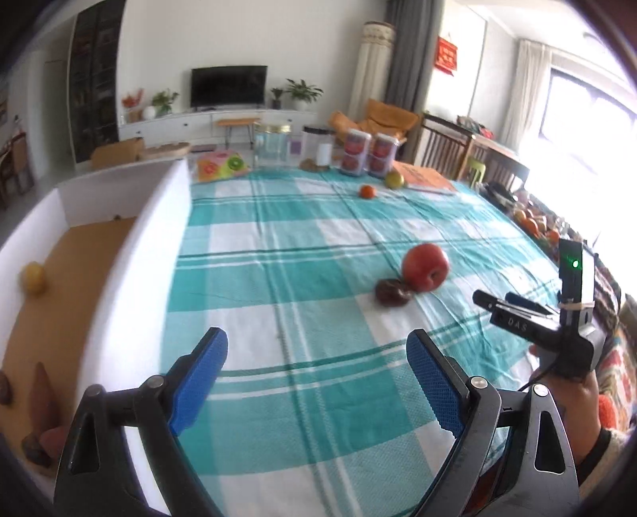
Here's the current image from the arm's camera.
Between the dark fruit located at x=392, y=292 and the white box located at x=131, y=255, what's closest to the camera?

white box

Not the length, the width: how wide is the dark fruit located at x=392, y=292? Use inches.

1.8

